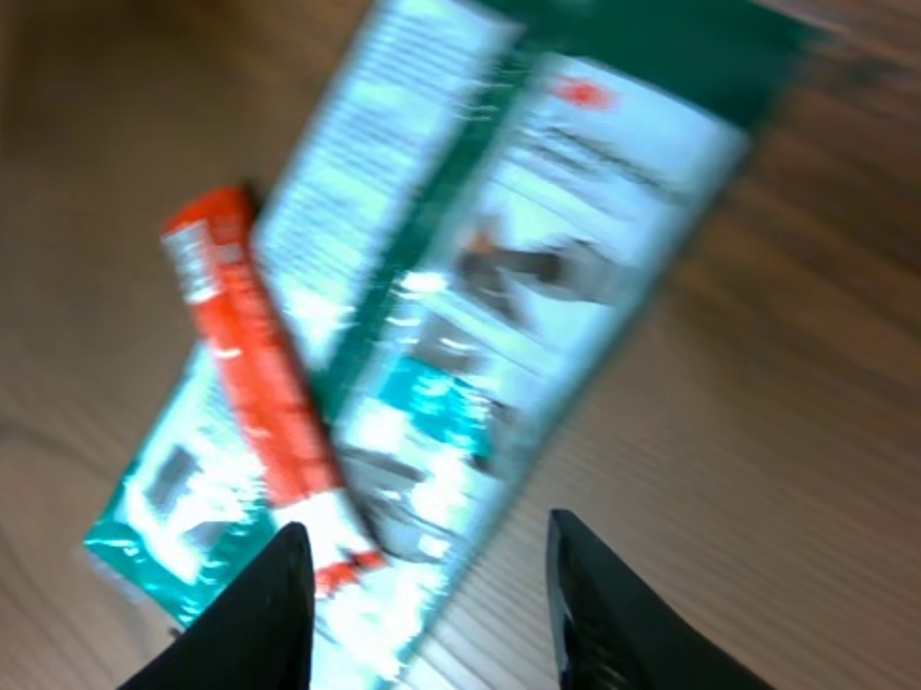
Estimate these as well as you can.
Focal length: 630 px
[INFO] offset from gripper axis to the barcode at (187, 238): 9.0 centimeters left and 0.7 centimeters up.
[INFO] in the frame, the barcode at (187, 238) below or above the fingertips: Above.
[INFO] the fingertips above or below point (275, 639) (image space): Above.
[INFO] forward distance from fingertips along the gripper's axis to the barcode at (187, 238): 16.5 centimeters.
